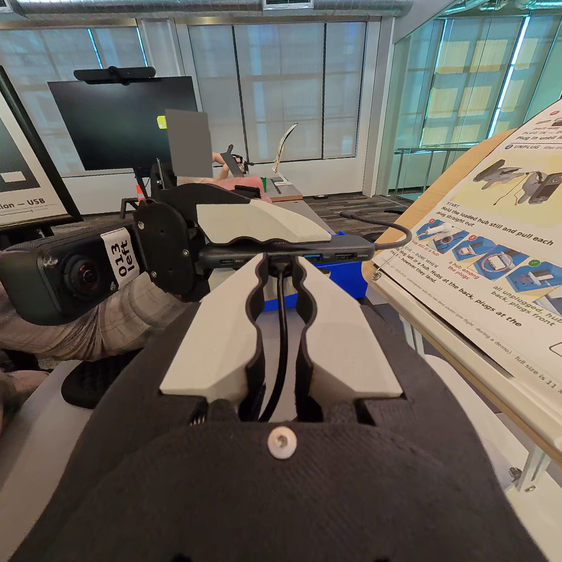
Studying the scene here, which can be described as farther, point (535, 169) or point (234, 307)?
point (535, 169)

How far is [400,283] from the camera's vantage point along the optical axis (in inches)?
10.18

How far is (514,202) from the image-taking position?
0.222 m

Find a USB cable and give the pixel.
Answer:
[281, 319]

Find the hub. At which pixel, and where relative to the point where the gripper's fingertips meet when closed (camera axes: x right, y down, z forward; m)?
[337,255], offset (0.036, -0.002, 0.000)

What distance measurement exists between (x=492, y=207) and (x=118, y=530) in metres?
0.329

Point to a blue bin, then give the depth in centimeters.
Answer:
(340, 275), 50.4 centimeters

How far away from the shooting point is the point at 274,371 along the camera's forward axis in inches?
15.10

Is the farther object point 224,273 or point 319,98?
point 319,98

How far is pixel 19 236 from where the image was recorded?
0.609m

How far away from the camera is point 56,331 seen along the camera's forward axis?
0.325m

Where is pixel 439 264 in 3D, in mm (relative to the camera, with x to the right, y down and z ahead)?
(164, -17, 243)

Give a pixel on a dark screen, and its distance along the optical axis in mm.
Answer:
[121,121], 3020 mm

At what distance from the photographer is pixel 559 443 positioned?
0.123 metres

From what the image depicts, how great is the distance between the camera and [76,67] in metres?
3.749

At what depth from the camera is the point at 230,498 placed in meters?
0.042

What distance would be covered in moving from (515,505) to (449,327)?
0.651 feet

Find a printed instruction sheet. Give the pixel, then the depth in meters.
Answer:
[486, 258], 0.214 meters

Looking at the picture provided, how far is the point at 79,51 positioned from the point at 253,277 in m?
5.906

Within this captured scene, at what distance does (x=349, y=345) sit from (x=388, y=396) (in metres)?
0.018

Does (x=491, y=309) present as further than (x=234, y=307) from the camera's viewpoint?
Yes

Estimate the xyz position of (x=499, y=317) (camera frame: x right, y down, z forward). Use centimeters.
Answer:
(16.3, 2.7, 17.6)
